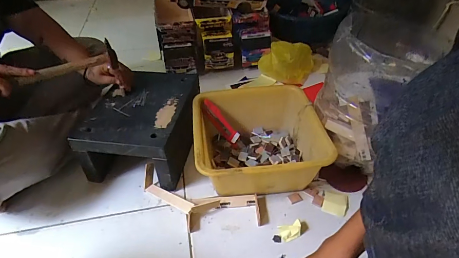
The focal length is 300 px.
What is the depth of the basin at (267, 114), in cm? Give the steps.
Opposite edges: (193, 151), (337, 152)
Physical span: about 32.8 cm
Span in pixels = sqrt((337 - 193)^2 + (152 - 151)^2) = 144 px
Depth = focal length * physical span / span in pixels = 300 * 32.8 / 144 = 68.3 cm
